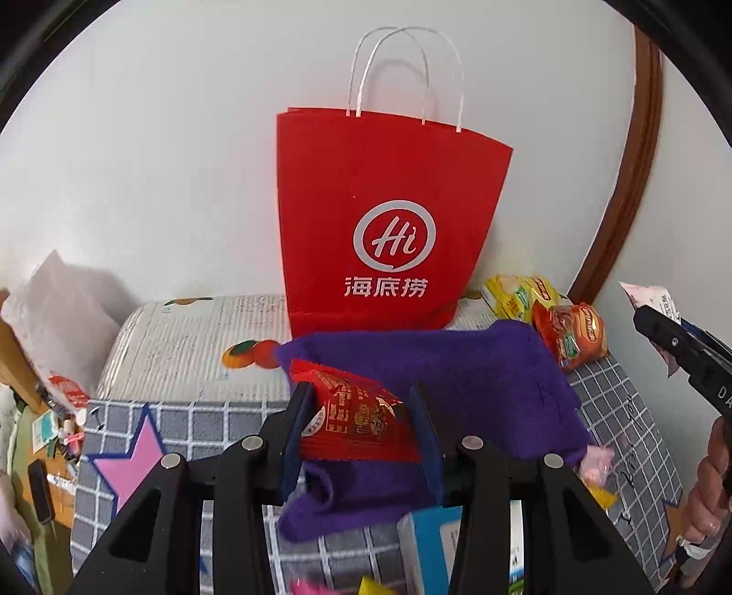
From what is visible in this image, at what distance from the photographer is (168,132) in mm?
229

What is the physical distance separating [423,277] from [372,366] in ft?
0.395

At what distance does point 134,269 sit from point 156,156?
0.617ft

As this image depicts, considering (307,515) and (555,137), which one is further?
(555,137)

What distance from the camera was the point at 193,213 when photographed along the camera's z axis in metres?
0.314

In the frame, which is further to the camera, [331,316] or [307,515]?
[331,316]

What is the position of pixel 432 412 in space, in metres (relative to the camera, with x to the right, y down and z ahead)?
(0.023, 0.032, 0.088)

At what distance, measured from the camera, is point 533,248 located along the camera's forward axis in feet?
1.568

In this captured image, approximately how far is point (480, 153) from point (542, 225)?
12.98 inches

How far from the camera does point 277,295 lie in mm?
424

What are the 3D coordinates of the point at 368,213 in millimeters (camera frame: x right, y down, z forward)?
(6, -96, 248)

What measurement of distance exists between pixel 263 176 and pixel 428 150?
20.9 centimetres

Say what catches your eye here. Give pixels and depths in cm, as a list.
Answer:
- red paper bag (389,220): 25.5 cm
- purple cloth (481,375): 34.2 cm
- grey checked bedcover (201,426): 25.0 cm
- red snack packet (355,424): 9.7 cm

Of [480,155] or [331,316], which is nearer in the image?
[480,155]

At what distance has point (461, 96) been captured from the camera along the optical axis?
0.270 metres

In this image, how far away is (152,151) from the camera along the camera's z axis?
0.236m

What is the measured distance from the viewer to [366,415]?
0.101 meters

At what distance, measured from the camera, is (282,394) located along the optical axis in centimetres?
30.1
